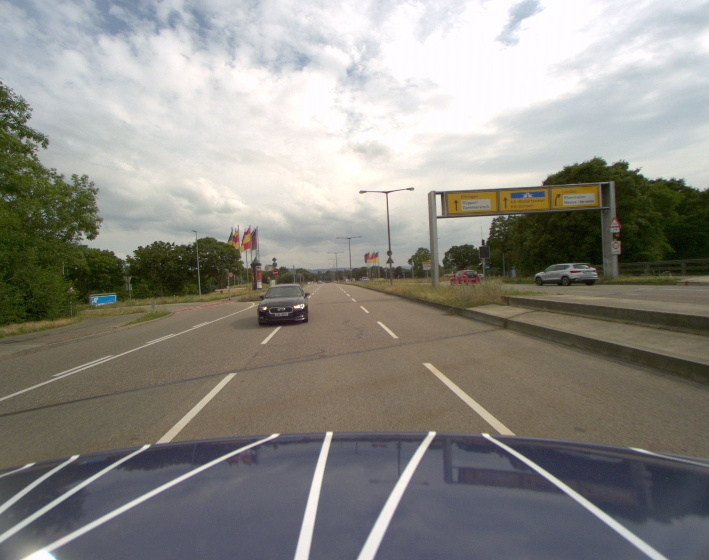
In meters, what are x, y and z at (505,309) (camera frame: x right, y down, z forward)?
(5.27, 1.04, 11.31)

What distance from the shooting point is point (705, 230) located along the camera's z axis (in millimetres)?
36841

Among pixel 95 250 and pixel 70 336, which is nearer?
pixel 70 336

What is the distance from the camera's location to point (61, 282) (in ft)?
50.4

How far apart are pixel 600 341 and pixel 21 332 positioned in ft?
61.6

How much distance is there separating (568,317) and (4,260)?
20.4 metres

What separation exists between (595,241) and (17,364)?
3979 cm

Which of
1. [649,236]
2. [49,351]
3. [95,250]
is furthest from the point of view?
[95,250]

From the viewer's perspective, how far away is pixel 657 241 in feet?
111

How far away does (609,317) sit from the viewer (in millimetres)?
7341

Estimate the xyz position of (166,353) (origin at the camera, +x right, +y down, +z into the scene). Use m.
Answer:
(-4.84, 1.89, 7.39)

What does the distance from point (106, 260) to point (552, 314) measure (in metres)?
64.8

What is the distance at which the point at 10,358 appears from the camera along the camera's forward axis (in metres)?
7.17

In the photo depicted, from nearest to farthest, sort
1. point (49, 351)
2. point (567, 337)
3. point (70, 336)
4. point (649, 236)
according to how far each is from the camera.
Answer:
point (567, 337), point (49, 351), point (70, 336), point (649, 236)

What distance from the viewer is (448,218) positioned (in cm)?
2163

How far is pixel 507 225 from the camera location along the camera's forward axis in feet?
182

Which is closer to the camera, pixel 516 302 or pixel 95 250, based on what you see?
pixel 516 302

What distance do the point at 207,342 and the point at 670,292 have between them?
20.7 metres

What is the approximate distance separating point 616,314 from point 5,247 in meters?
22.1

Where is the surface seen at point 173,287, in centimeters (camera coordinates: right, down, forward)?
(-4099, 171, 6504)

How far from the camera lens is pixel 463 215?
71.1 ft

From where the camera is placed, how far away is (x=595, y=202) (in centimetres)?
2244

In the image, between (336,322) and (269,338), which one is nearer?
(269,338)
